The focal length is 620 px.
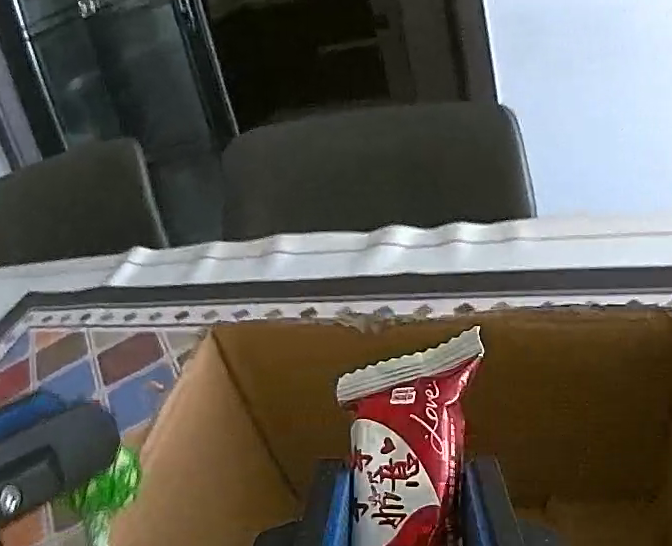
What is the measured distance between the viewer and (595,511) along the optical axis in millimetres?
302

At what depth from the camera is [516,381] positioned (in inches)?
10.58

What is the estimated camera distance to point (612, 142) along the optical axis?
1.26 metres

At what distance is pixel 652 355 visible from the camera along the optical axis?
0.790 ft

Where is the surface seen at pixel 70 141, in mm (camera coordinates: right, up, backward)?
(-883, 438, -1881)

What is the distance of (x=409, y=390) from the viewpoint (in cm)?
12.0

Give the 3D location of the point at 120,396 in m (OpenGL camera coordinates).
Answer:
(-0.200, -0.110, -0.536)

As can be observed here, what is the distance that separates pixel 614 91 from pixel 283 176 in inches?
33.64

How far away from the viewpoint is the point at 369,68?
10.580ft

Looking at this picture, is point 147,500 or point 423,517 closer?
point 423,517

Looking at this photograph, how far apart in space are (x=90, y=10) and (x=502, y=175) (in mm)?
1464

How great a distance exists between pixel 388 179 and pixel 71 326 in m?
0.40

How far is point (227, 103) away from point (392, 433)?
1.60m

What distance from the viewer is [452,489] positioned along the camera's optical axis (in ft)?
0.35

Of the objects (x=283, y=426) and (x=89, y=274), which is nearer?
(x=283, y=426)

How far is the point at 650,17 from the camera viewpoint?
107.7 cm

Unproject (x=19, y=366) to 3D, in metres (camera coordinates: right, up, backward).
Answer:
(-0.363, -0.100, -0.633)

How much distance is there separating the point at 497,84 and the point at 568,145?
0.697 feet

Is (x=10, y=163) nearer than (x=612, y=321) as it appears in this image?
No

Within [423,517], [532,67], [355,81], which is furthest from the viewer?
[355,81]

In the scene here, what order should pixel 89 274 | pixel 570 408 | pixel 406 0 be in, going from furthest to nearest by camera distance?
pixel 406 0, pixel 89 274, pixel 570 408

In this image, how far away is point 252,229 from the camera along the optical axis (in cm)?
74.1

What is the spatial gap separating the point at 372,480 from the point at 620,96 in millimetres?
1312
